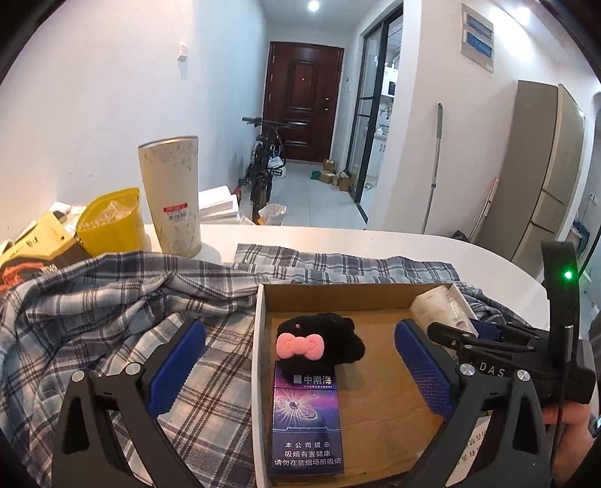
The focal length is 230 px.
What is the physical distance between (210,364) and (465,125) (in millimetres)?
1757

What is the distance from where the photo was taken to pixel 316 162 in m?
3.83

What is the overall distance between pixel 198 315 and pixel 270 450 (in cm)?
15.1

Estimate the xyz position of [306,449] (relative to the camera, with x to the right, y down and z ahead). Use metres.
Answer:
(0.004, 0.133, 0.114)

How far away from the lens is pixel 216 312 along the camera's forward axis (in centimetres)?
22.0

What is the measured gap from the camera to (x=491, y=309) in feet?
0.78

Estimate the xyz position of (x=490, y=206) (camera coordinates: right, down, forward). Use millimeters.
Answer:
(1519, -375, 1361)

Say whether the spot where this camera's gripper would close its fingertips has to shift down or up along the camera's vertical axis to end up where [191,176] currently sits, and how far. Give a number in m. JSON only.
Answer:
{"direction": "up", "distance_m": 0.132}

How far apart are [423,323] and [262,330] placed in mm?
162

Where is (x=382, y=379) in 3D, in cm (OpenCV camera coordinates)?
(7.7, 11.9, 18.5)

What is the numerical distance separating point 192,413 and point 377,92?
2.56m

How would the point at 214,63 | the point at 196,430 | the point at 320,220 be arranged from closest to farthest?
1. the point at 196,430
2. the point at 214,63
3. the point at 320,220

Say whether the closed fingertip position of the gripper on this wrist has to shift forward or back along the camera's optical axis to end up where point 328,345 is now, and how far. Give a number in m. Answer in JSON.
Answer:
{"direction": "forward", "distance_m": 0.030}

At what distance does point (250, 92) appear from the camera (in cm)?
222.2

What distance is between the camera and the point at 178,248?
0.948 feet

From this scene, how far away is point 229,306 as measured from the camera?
0.756 feet

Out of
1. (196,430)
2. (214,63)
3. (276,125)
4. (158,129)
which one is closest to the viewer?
(196,430)

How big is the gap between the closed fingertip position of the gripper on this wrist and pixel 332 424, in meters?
0.09

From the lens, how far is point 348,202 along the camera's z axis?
99.01 inches

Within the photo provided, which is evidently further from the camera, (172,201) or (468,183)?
(468,183)

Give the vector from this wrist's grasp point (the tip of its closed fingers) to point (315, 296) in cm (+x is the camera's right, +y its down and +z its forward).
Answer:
(1.6, 0.9, 10.3)

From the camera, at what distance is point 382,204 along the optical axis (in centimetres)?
154.0

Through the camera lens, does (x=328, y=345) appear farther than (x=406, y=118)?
No

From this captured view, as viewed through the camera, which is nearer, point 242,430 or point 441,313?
point 242,430

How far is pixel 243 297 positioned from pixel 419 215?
152.8 cm

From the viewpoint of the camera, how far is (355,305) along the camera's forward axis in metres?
0.25

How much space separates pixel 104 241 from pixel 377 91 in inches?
97.70
